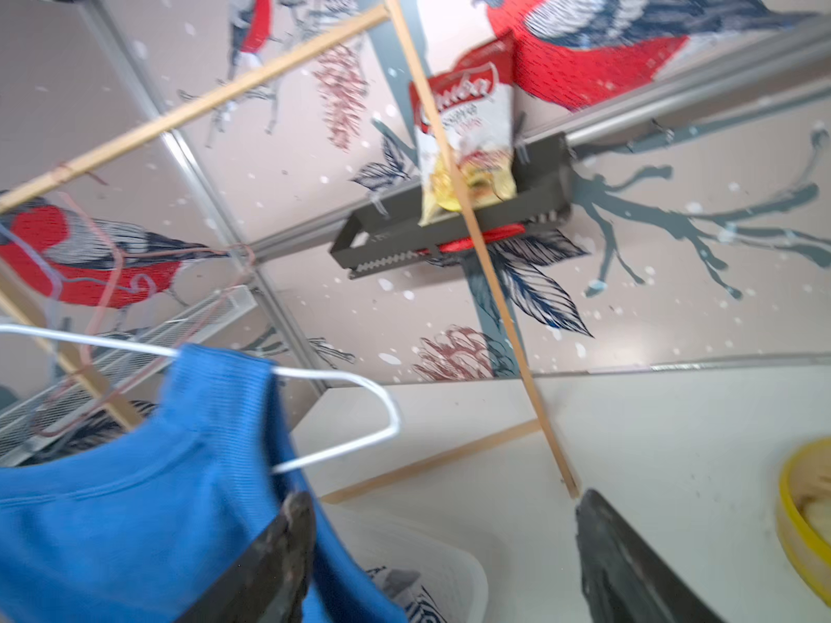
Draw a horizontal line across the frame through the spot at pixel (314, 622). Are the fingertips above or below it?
above
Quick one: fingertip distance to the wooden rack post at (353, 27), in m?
0.425
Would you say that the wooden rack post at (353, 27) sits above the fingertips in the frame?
yes
